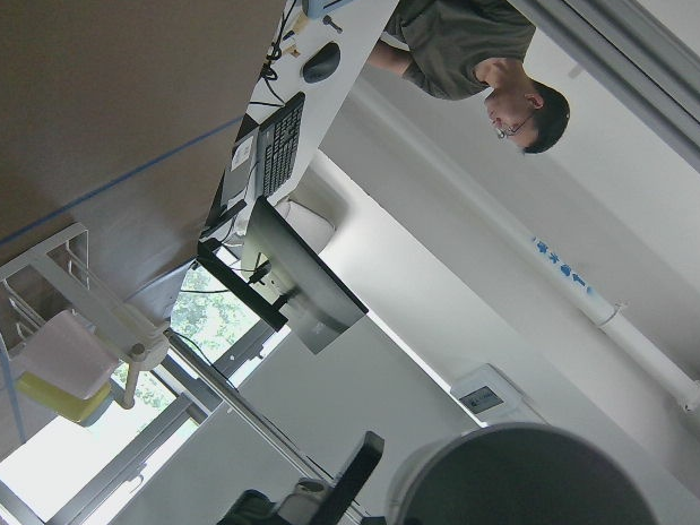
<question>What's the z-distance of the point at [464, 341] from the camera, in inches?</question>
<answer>102.4 inches</answer>
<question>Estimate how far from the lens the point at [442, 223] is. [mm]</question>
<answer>2481 millimetres</answer>
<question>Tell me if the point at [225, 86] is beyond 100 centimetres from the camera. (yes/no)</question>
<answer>no</answer>
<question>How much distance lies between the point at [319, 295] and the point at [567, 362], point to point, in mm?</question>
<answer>1692 millimetres</answer>
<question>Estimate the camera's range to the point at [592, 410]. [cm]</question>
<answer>237.2 centimetres</answer>
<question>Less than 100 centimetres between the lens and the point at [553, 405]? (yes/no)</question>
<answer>no</answer>
